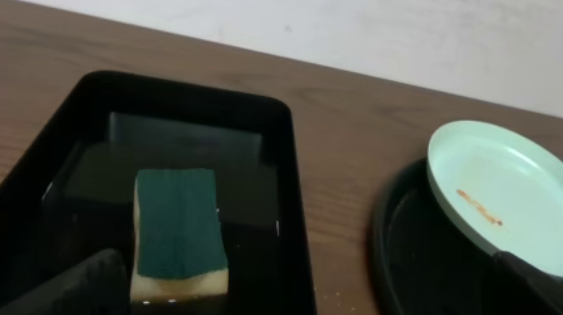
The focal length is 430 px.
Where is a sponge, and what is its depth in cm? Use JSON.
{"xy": [180, 273], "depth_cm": 24.7}
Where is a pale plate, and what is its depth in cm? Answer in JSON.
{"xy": [517, 201], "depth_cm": 42.1}
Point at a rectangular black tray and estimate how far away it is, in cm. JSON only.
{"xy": [134, 122], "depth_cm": 39.8}
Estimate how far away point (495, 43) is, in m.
0.619
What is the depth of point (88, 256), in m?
0.271
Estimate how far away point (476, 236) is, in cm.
35.0
